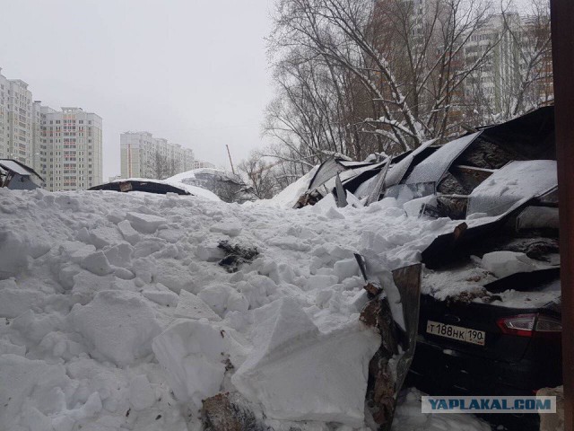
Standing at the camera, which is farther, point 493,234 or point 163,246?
point 163,246

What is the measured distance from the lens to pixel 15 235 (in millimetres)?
3191

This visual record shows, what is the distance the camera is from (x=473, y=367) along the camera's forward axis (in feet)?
8.00

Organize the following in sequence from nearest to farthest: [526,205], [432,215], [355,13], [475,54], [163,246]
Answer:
1. [526,205]
2. [163,246]
3. [432,215]
4. [355,13]
5. [475,54]

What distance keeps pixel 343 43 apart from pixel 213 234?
16585 millimetres

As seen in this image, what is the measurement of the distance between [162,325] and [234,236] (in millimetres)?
2004

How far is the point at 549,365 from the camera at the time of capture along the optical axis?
2.19 meters

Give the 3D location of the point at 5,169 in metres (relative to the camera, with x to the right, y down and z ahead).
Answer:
(-8.07, -1.33, 10.47)

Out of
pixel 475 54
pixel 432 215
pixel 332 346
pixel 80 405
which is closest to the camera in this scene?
pixel 80 405

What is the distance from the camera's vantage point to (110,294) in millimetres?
2793

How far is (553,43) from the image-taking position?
1.47m

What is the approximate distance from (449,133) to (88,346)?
21.3 meters

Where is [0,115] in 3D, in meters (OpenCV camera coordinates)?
(-17.14, -5.98, 21.83)

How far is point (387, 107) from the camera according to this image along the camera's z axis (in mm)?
19781

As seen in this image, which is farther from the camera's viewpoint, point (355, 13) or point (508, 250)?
point (355, 13)

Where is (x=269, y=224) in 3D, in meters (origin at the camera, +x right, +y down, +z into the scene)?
(-0.26, 0.14, 5.46)

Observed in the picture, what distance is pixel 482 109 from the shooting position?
22.3 meters

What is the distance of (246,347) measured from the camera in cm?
272

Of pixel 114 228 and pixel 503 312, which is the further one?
pixel 114 228

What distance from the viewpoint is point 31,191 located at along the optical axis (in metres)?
4.69

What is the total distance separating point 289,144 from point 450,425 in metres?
31.3

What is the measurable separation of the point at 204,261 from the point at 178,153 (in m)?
50.4

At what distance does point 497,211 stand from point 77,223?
4.45m
